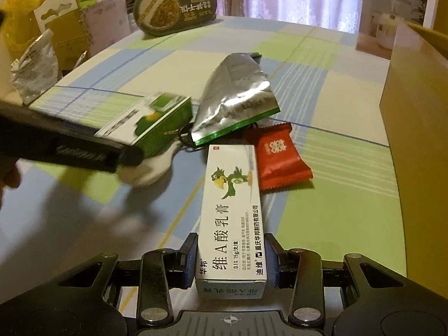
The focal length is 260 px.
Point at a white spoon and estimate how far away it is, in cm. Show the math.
Pixel: (147, 170)
Opposite edges: (147, 158), (157, 180)
Span in pixels = √((157 − 147)² + (180 − 158)²) = 24 px
Real span ≈ 2.3 cm
Depth = focal length × real span ÷ span in pixels = 260 × 2.3 ÷ 24 = 24.9 cm
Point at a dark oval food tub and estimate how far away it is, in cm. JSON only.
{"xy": [174, 9], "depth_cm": 52.0}
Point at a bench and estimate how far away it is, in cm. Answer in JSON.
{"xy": [321, 211], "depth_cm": 20.2}
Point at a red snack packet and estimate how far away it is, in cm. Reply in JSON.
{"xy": [277, 157], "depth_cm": 22.1}
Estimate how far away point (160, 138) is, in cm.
24.1
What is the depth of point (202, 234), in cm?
13.5
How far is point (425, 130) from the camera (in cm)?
15.9
